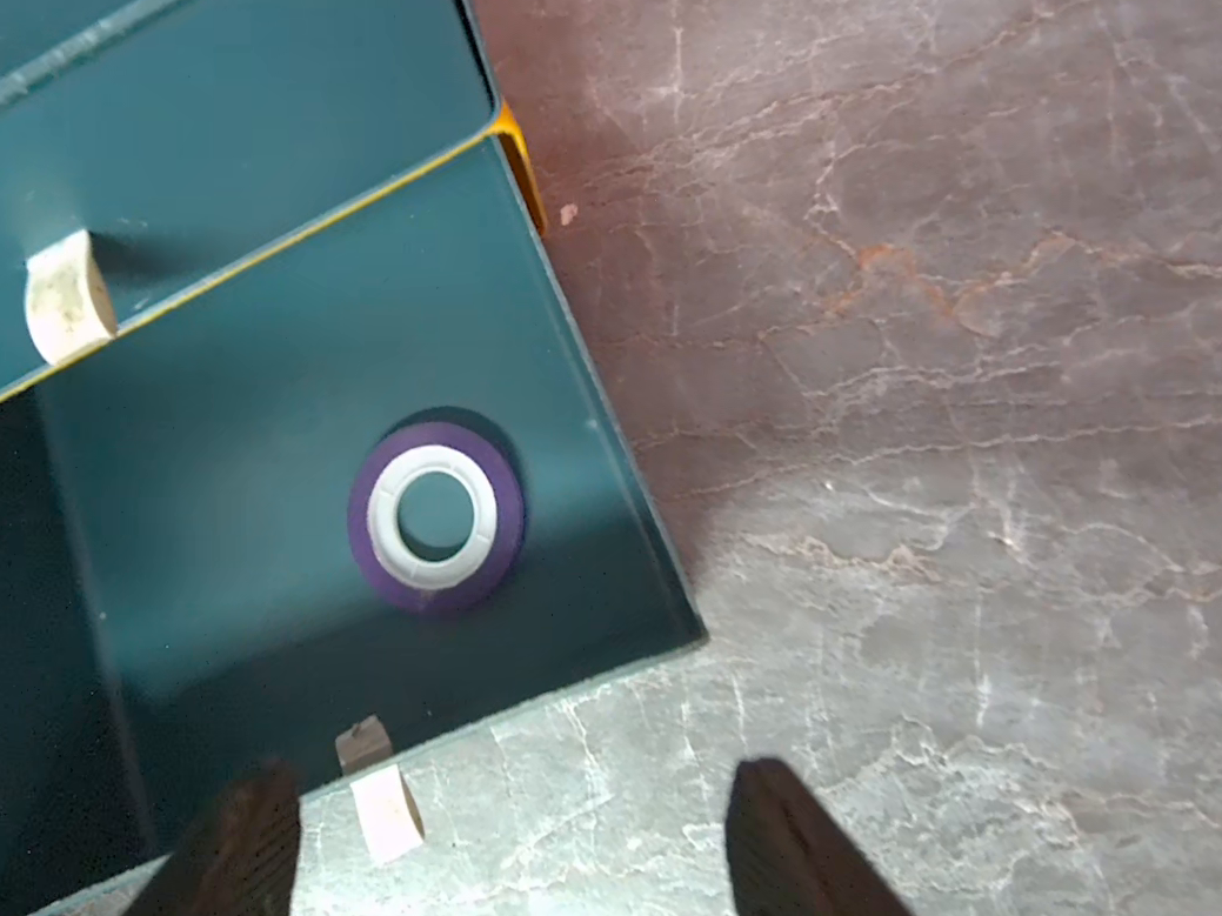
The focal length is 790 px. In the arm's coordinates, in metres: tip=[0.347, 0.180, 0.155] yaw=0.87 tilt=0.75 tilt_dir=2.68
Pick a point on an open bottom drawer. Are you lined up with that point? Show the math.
Open bottom drawer: pixel (181, 623)
Where the gripper would land if lowered straight down: (611, 679)
Error right in the picture ≈ -0.137 m
Error up in the picture ≈ 0.013 m
Picture right, in the arm's axes = (cos(yaw), sin(yaw)) = (cos(0.87), sin(0.87)) = (0.645, 0.764)
Picture up, in the arm's axes = (-sin(yaw), cos(yaw)) = (-0.764, 0.645)
Move = error right × picture right + error up × picture up = -0.137 × (0.645, 0.764) + 0.013 × (-0.764, 0.645) = (-0.098, -0.096) m
Target = tip + move = (0.347, 0.180) + (-0.098, -0.096) = (0.249, 0.084) m
Length of the move = √((-0.098)² + (-0.096)²) = 0.137 m
Lined up (within 0.02 m)? 0.137 ≥ 0.02, so no
